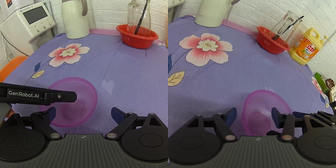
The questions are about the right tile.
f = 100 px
The photo places the translucent purple bowl near (262, 103) at a depth of 7 inches.
The photo places the surface at (306, 23) at a depth of 17 inches.
The photo places the surface at (287, 79) at a depth of 13 inches.
The photo places the surface at (191, 27) at a depth of 10 inches.
The photo places the surface at (198, 54) at a depth of 8 inches.
The photo places the surface at (227, 49) at a depth of 11 inches.
